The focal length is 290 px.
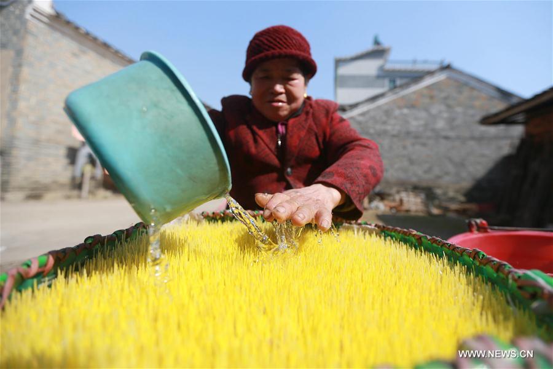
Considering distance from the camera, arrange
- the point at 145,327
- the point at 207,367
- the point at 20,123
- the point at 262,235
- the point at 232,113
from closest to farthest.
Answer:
the point at 207,367
the point at 145,327
the point at 262,235
the point at 232,113
the point at 20,123

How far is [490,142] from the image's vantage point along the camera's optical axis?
7.27m

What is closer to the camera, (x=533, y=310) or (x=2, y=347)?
(x=2, y=347)

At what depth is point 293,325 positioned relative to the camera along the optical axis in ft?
1.25

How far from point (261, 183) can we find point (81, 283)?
0.86 m

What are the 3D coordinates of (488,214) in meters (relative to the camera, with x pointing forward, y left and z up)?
(5.39, -3.91, -0.56)

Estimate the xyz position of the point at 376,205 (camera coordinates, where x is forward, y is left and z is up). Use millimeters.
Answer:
(6852, -2337, -482)

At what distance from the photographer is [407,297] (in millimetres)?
471

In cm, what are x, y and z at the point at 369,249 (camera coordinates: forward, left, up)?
(74, -24, -16)

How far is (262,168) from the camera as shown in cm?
129

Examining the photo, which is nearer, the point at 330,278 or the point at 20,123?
the point at 330,278

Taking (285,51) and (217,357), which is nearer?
(217,357)

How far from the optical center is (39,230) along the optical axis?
3.58 m

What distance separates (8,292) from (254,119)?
3.44ft

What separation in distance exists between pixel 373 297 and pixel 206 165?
1.14ft

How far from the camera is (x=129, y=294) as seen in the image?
468mm

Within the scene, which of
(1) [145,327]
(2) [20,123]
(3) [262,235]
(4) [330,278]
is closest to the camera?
(1) [145,327]

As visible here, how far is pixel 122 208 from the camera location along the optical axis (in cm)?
598

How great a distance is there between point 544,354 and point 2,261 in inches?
133

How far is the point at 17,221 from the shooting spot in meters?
4.09

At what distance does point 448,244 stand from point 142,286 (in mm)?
659

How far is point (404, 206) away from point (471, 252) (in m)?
6.83

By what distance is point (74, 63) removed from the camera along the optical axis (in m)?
7.36
